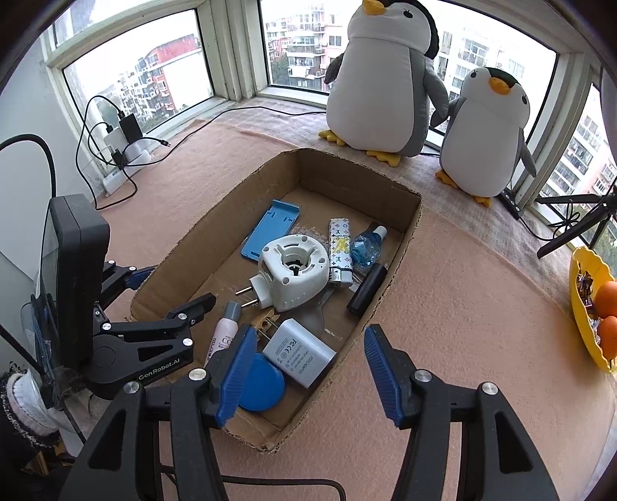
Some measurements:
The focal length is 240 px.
i wonder if the white charger @ [298, 352] is wider than 9 centimetres Answer: no
Let me know the depth of the pink-and-grey tube @ [224, 327]. [centimetres] Roughly is fine. Answer: 19 centimetres
